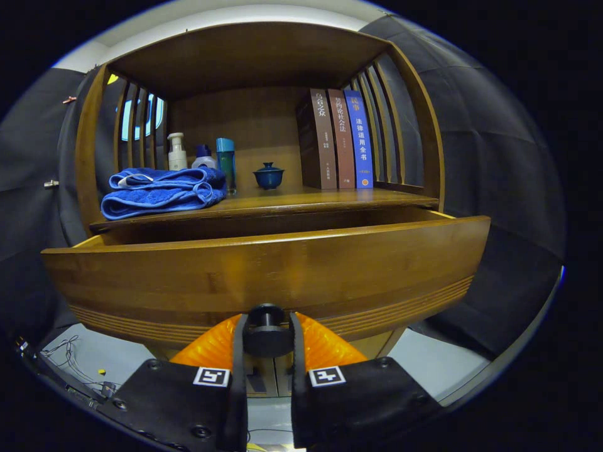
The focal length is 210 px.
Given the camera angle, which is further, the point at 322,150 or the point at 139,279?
the point at 322,150

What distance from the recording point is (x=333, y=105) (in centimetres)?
36.3

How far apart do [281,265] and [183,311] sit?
3.55 inches

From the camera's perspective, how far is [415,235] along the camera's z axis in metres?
0.15

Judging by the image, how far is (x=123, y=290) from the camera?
115 millimetres

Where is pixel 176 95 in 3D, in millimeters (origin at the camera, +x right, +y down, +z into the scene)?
(-334, -442, 389)

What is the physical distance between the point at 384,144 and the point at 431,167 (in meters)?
0.14

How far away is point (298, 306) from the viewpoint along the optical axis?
0.15m

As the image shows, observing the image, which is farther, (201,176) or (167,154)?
(167,154)

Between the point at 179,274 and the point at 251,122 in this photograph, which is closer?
the point at 179,274

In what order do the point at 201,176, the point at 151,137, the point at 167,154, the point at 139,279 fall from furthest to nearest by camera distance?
the point at 167,154 > the point at 151,137 > the point at 201,176 > the point at 139,279

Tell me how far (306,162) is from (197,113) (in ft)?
1.18

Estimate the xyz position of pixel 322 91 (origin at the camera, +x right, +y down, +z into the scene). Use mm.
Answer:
(59, -332, 351)

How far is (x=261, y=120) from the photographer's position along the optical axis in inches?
19.36

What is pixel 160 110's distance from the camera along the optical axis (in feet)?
1.28

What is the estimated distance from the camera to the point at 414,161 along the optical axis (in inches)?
30.21

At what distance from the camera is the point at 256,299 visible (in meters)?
0.14

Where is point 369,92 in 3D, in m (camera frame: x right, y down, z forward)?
(0.182, -0.369, 0.376)

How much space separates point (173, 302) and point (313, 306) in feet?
0.36

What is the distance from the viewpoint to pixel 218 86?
412mm

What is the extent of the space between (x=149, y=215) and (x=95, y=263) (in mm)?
126

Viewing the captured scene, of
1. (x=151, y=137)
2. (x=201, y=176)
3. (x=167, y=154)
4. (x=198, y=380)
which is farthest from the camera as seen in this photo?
(x=167, y=154)

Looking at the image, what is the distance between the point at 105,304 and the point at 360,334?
0.806 feet
